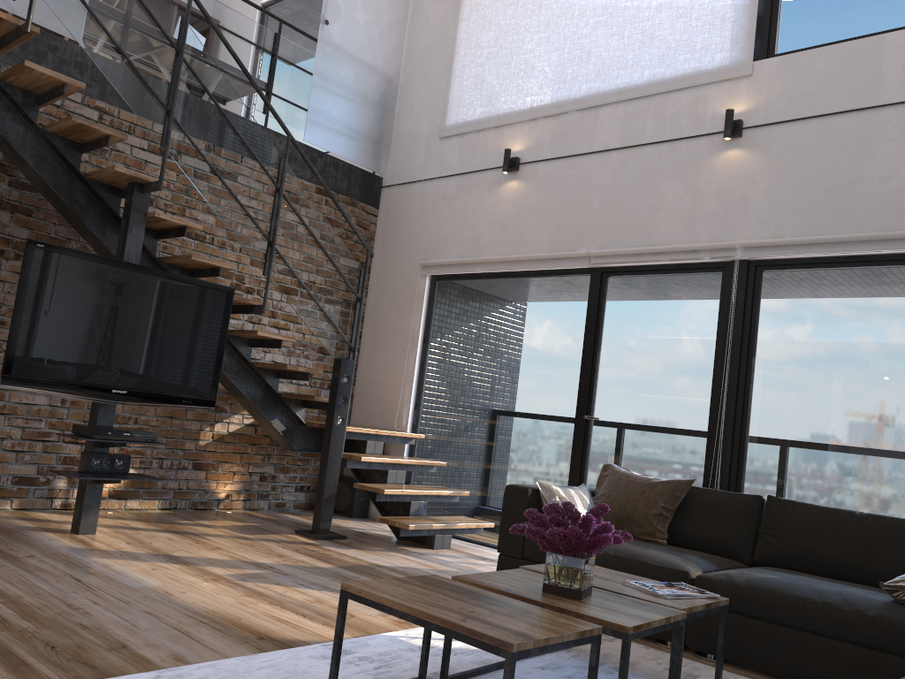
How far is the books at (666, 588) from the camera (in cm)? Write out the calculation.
Endpoints: (624, 582), (719, 596)
Physical size ~ 34.6 cm
Apparent size = sqrt((719 - 624)**2 + (596 - 582)**2) = 96 px
Focal length ~ 780 px
Distance from the camera = focal length * physical size / apparent size = 780 * 34.6 / 96 = 281.1 cm
